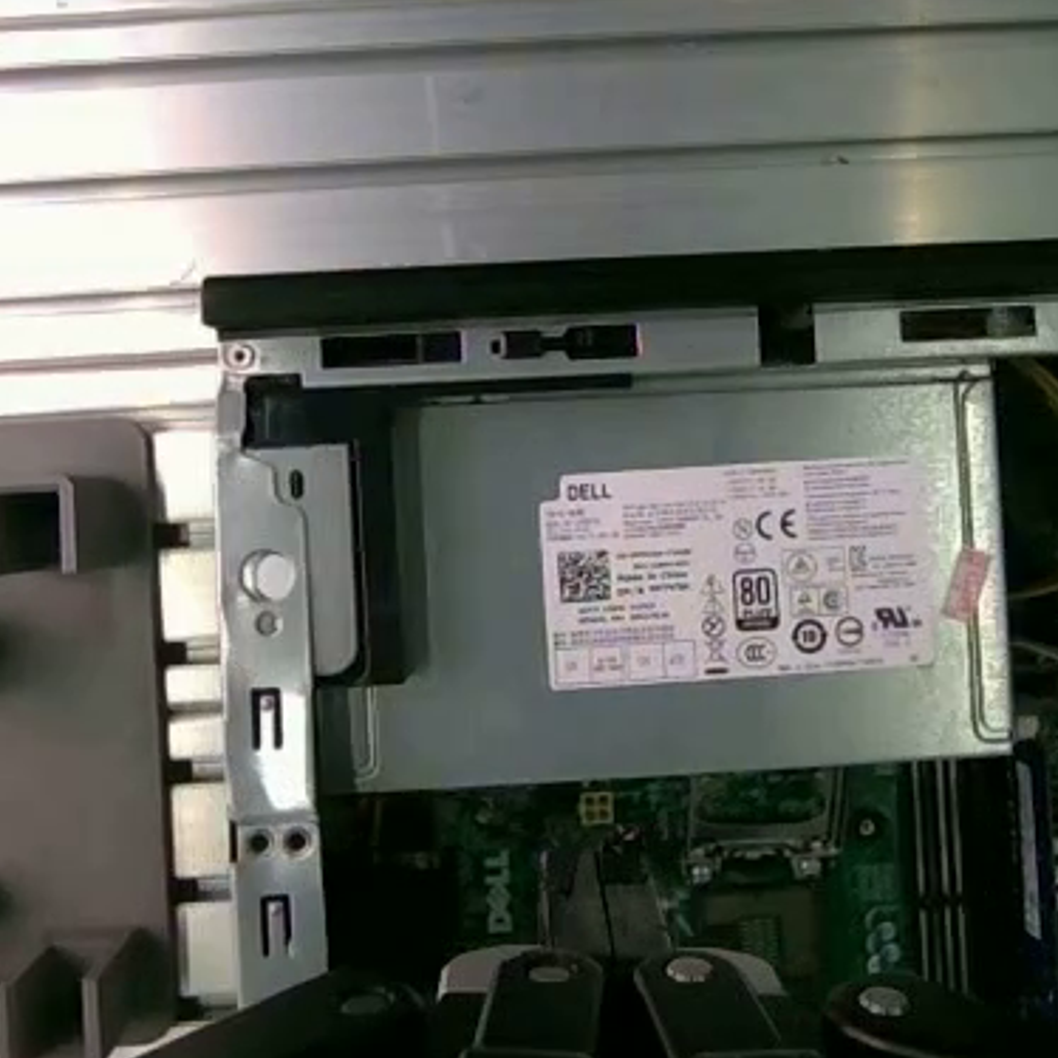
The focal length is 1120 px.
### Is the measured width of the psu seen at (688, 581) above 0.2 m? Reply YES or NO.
NO

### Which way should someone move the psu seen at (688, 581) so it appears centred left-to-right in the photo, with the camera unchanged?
left

